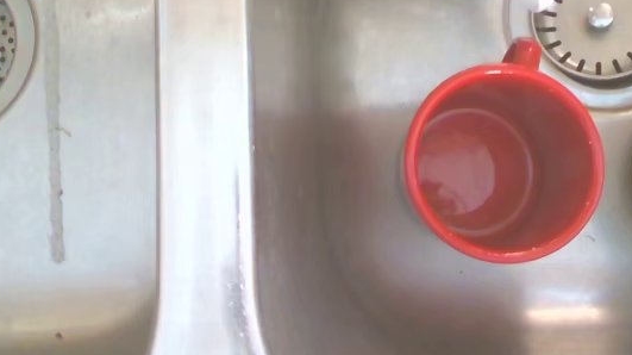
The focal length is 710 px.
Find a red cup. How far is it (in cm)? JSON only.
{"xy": [506, 161], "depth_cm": 42.8}
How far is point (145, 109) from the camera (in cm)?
43.1
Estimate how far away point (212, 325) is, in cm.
21.9
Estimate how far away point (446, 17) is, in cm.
43.7
